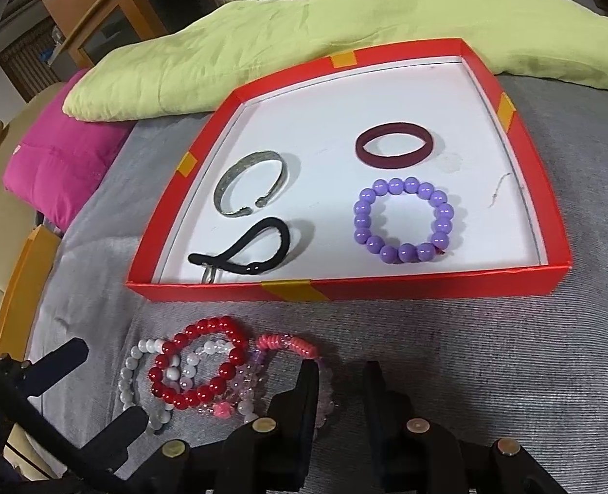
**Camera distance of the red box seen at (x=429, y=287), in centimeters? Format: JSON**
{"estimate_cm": 11.8}

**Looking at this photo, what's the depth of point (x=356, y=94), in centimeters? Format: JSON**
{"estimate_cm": 25.2}

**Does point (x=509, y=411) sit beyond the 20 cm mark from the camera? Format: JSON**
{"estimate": false}

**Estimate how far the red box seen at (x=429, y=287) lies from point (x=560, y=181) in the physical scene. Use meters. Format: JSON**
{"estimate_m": 0.129}

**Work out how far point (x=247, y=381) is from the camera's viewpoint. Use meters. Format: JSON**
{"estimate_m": 0.136}

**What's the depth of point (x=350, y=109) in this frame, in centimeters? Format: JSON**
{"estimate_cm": 23.8}

